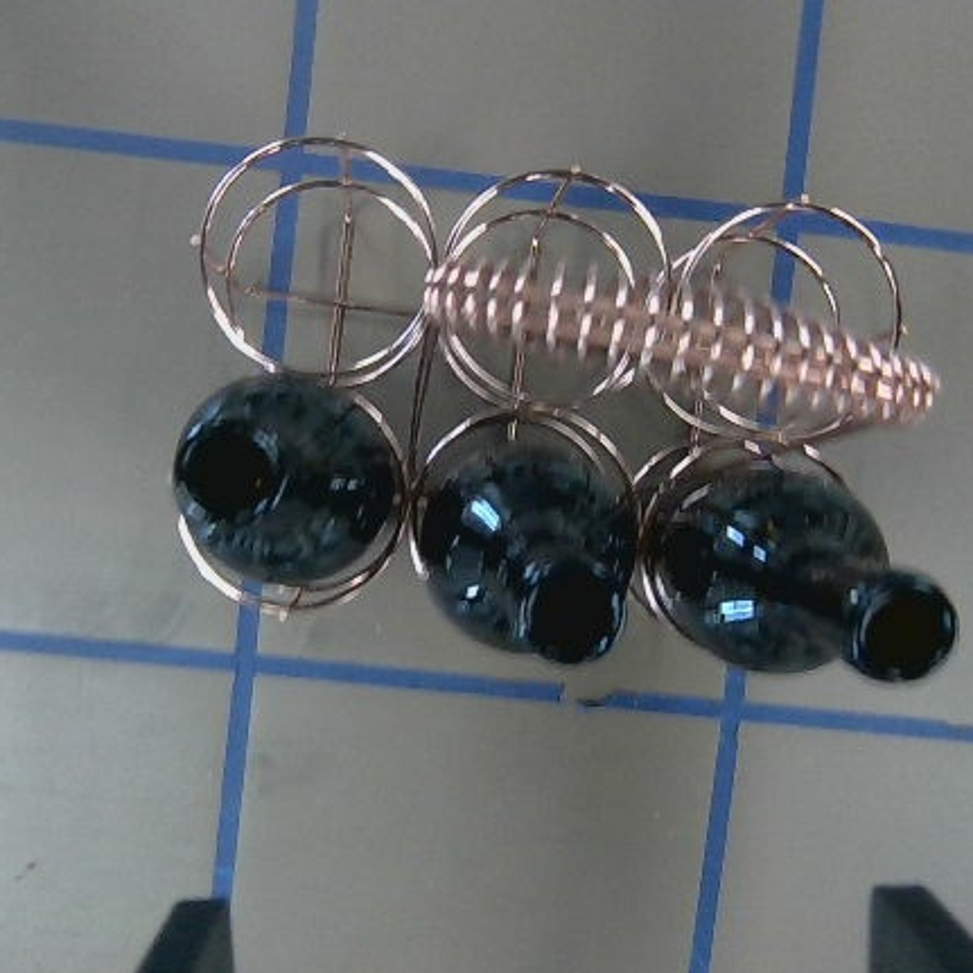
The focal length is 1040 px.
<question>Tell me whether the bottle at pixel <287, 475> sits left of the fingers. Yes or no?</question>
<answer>yes</answer>
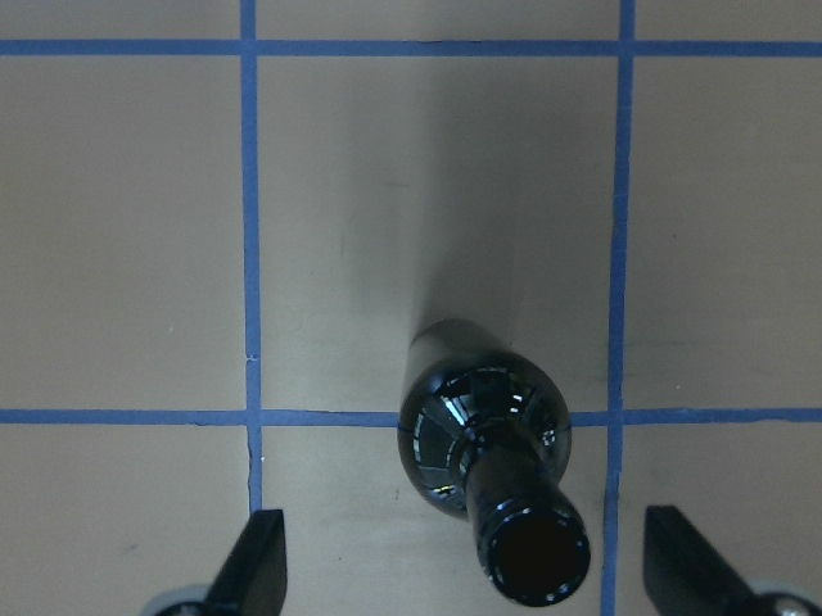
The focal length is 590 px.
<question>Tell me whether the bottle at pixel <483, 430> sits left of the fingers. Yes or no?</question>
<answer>no</answer>
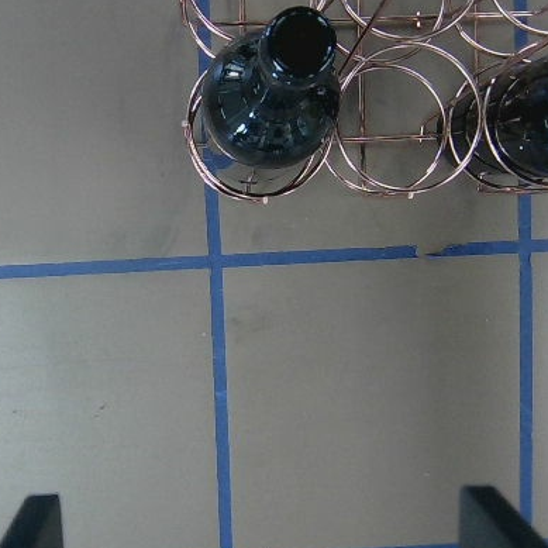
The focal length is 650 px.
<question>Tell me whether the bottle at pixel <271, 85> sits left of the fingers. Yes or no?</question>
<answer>no</answer>
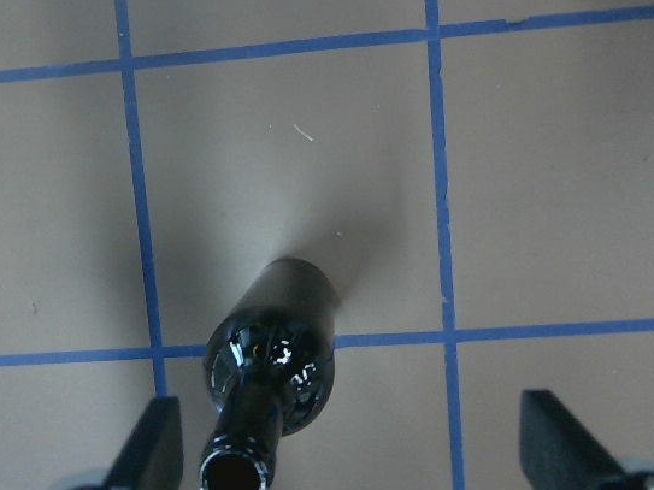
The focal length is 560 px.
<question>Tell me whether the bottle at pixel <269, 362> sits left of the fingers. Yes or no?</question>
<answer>yes</answer>
